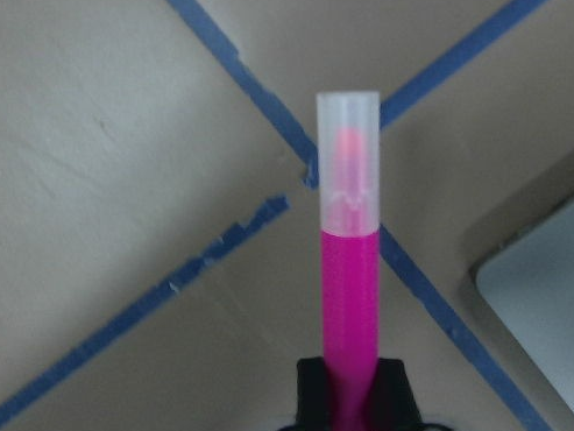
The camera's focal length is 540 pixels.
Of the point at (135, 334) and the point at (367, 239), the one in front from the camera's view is the point at (367, 239).
